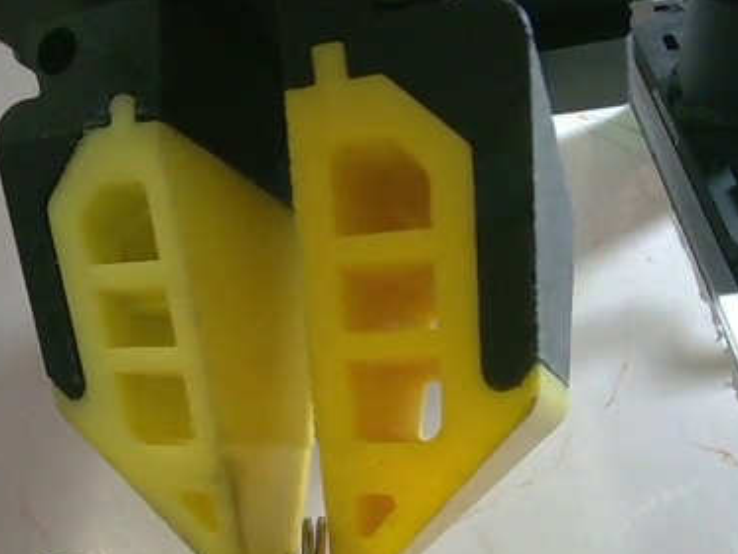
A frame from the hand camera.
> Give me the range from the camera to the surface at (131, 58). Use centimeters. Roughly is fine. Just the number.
9
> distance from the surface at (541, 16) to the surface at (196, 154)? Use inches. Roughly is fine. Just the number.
2
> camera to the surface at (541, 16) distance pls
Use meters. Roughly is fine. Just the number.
0.12
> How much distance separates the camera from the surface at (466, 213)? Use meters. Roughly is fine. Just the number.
0.08
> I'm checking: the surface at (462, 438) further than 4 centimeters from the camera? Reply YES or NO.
YES.
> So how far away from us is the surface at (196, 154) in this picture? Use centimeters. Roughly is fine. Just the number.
10
